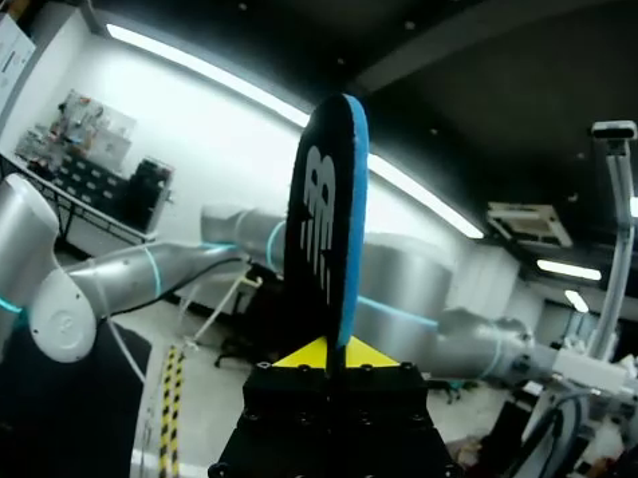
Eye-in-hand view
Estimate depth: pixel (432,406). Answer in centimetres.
Roughly 281.0 centimetres
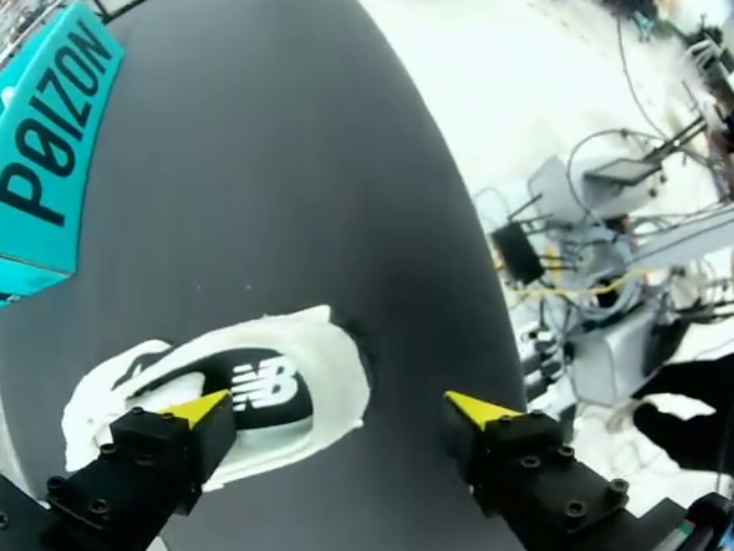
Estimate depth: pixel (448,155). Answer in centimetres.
Roughly 26.0 centimetres
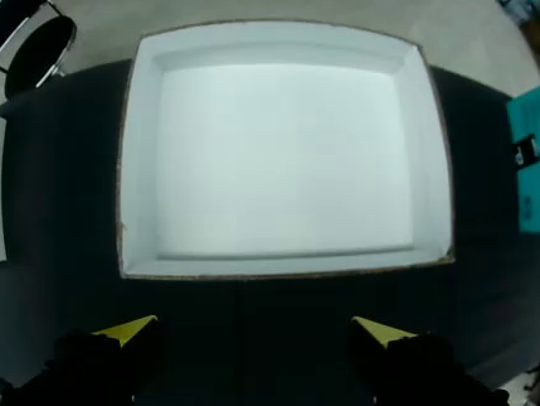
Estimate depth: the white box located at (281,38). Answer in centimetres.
Roughly 30.3 centimetres
